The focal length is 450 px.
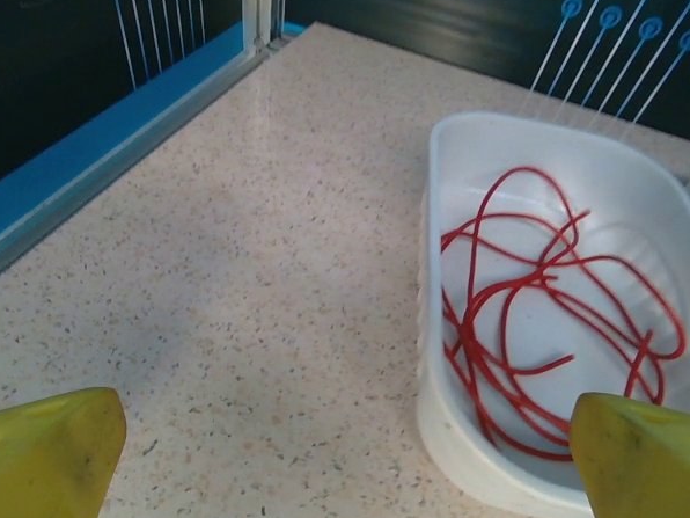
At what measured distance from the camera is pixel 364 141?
0.38 m

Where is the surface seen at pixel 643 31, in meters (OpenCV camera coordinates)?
(0.281, -0.214, 0.421)

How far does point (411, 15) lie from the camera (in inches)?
19.04

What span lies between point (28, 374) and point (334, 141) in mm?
262

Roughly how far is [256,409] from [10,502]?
0.517ft

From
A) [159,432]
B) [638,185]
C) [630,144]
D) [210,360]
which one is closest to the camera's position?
[159,432]

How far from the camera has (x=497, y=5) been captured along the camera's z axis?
448mm

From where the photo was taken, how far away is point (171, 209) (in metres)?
0.30

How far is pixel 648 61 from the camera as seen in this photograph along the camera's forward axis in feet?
1.43

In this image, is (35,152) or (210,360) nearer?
(210,360)

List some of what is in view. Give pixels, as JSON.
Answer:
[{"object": "red cable", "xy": [519, 283]}]

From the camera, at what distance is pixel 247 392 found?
0.734ft

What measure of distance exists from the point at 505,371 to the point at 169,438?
17.5cm

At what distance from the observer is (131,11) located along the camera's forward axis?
356 millimetres

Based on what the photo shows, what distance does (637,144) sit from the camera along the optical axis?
0.44 metres

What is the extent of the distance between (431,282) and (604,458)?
121mm

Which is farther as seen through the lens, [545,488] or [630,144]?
[630,144]

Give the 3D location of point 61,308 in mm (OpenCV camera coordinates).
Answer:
(-152, 27, 238)
